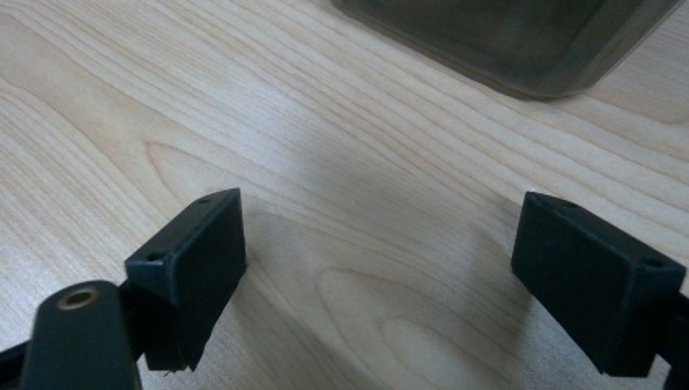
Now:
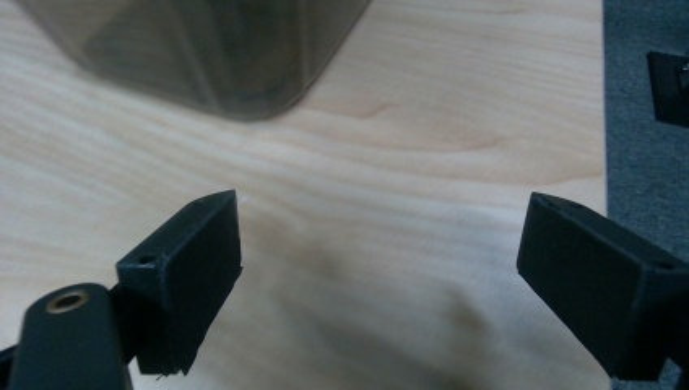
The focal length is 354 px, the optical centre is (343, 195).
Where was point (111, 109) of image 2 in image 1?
[363, 52]
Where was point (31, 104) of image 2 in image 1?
[279, 30]
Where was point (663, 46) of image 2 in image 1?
out of view
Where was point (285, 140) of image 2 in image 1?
[571, 131]
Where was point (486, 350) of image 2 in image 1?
out of view
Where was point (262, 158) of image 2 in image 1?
[546, 146]
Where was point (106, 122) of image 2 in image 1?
[359, 65]
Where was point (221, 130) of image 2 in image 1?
[493, 102]
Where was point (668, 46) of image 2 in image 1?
out of view
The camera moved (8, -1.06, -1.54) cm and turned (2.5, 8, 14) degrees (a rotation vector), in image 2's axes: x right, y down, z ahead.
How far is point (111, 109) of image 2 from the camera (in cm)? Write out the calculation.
Same point in image 1: (363, 52)
Lens distortion: small
With the camera's turn undone = (363, 52) rotated by (-2.5, -8, -14) degrees = (281, 74)
Disparity in x = 281 − 111 = 170 px
Pixels from centre = 281 − 343 = -62 px
Depth = (focal length × move right − pixels from centre × move ahead) ÷ disparity = (354 × 8 − (-62) × (-1.54)) ÷ 170 = (2832 − 95.48) ÷ 170 = 2736.52 ÷ 170 = 16.1 cm
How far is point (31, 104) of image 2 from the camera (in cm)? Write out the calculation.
Same point in image 1: (279, 30)
Lens distortion: small
With the camera's turn undone = (279, 30) rotated by (-2.5, -8, -14) degrees = (191, 68)
Disparity in x = 191 − 31 = 160 px
Pixels from centre = 191 − 343 = -152 px
Depth = (focal length × move right − pixels from centre × move ahead) ÷ disparity = (354 × 8 − (-152) × (-1.54)) ÷ 160 = (2832 − 234.08) ÷ 160 = 2597.92 ÷ 160 = 16.2 cm
